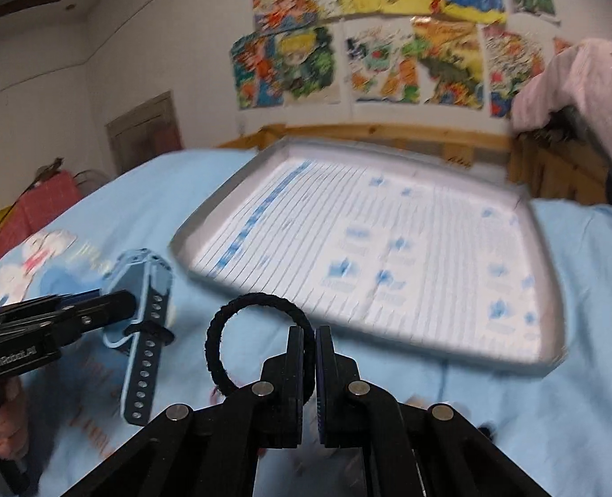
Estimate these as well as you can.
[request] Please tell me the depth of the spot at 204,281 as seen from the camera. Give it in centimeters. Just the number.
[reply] 23.3
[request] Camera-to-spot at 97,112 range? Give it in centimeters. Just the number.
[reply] 157.3
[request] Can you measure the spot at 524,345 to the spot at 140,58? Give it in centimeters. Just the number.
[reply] 205.3
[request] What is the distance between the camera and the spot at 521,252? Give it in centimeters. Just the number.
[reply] 23.8
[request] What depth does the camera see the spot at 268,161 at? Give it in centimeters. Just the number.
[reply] 35.0
